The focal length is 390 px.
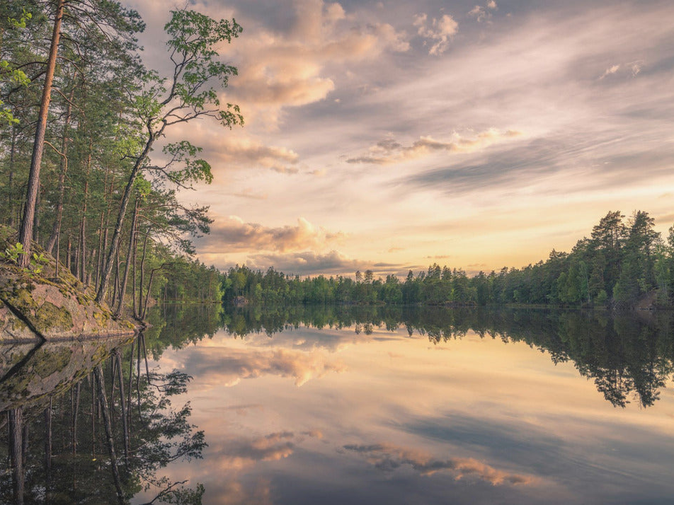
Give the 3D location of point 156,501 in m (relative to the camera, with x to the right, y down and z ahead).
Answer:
(-2.41, 3.33, 5.17)

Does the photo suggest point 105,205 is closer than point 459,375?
No

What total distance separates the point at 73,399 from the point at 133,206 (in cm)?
2767

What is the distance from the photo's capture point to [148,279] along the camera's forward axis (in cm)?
7902

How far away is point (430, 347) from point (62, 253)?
130 feet

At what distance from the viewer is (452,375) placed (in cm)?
1452

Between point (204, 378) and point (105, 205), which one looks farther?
point (105, 205)

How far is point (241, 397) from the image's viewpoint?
1117 centimetres

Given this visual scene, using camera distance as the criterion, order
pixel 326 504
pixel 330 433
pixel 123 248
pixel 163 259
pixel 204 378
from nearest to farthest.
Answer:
pixel 326 504 → pixel 330 433 → pixel 204 378 → pixel 123 248 → pixel 163 259

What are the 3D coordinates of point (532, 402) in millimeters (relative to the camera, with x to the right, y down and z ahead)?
(5364, 4122, 10735)

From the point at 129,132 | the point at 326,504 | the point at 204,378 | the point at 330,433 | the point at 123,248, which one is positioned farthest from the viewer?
the point at 123,248

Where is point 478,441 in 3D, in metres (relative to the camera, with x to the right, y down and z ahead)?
(2.80, 3.74, 7.68)

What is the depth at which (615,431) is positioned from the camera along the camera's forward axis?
27.3 ft

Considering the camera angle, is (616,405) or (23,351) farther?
(23,351)

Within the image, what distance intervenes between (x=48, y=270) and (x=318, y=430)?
25509 mm

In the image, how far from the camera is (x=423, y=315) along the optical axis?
67424 mm

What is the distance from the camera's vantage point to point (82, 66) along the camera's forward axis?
1852cm

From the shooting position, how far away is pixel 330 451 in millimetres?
7088

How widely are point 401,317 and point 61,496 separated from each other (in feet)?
198

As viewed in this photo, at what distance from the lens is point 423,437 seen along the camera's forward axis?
784 centimetres

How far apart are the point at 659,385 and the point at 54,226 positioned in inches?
1291

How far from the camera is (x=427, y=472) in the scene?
20.4ft

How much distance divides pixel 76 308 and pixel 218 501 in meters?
21.2
